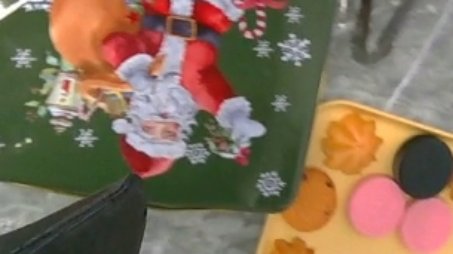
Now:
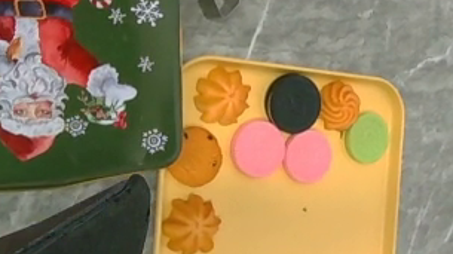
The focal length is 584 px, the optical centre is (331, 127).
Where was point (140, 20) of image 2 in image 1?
[285, 57]
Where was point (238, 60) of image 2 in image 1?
[375, 110]
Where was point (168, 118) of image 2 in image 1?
[290, 163]
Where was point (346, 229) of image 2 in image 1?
out of view
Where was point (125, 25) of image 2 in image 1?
[269, 60]
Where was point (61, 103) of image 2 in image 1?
[188, 127]
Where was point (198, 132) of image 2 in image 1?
[318, 176]
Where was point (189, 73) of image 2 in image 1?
[322, 114]
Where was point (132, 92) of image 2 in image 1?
[261, 130]
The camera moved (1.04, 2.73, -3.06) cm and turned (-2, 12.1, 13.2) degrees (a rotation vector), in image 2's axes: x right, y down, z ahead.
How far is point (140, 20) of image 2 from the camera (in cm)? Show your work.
In image 1: (285, 57)
Lens distortion: small
With the camera's turn undone = (285, 57) rotated by (2, -12.1, -13.2) degrees = (139, 60)
Shift in y = 60 - 20 = 40 px
Pixels from centre = 60 - 127 = -67 px
Depth = (focal length · move down - pixels from centre · move ahead) / shift = (584 · 2.73 - (-67) · (-3.06)) / 40 = (1594.32 - 205.02) / 40 = 1389.3 / 40 = 34.7 cm
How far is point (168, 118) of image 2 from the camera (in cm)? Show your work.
In image 1: (290, 163)
Lens distortion: small
With the camera's turn undone = (290, 163) rotated by (2, -12.1, -13.2) degrees = (171, 167)
Shift in y = 167 - 118 = 49 px
Pixels from centre = 167 - 127 = 40 px
Depth = (focal length · move down - pixels from centre · move ahead) / shift = (584 · 2.73 - 40 · (-3.06)) / 49 = (1594.32 - (-122.4)) / 49 = 1716.72 / 49 = 35.0 cm
